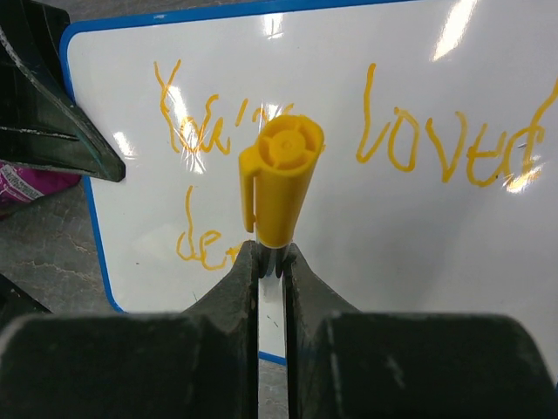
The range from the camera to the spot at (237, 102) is 0.18 m.
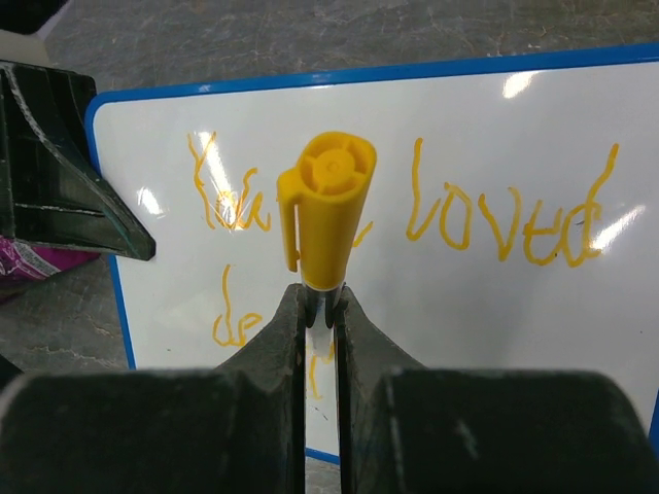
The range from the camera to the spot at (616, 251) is 0.15 m.
